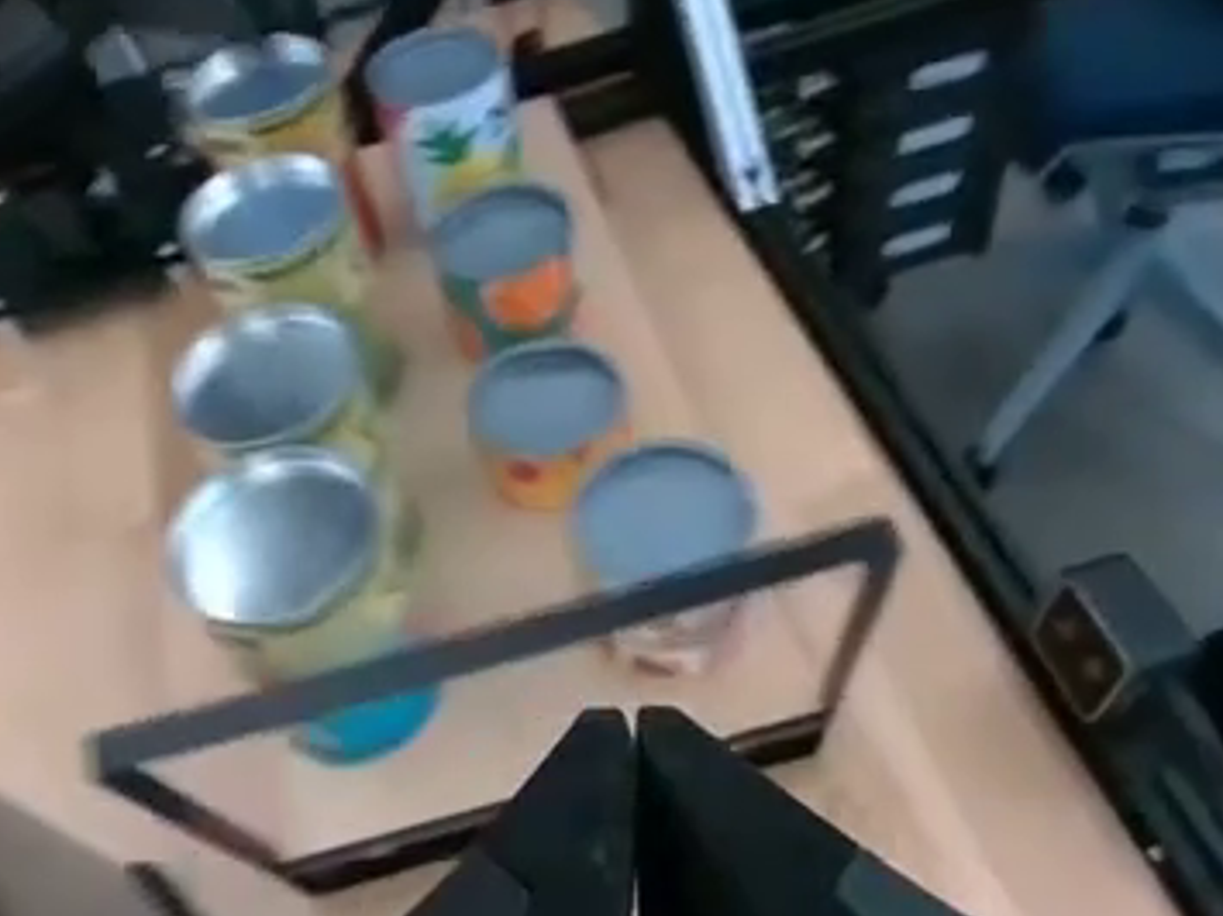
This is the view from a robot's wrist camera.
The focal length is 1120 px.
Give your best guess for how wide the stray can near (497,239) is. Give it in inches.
2.1 inches
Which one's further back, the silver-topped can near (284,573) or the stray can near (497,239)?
The stray can
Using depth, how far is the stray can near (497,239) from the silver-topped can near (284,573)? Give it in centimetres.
20.1 centimetres
